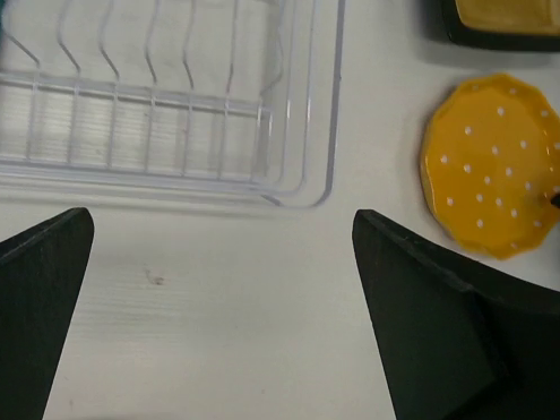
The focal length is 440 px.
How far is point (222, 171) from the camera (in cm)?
39.8
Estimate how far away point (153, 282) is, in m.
0.378
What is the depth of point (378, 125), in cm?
44.4
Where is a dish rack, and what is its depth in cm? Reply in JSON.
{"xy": [166, 65], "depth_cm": 38.6}
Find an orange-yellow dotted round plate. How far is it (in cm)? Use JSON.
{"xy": [496, 155], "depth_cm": 47.3}
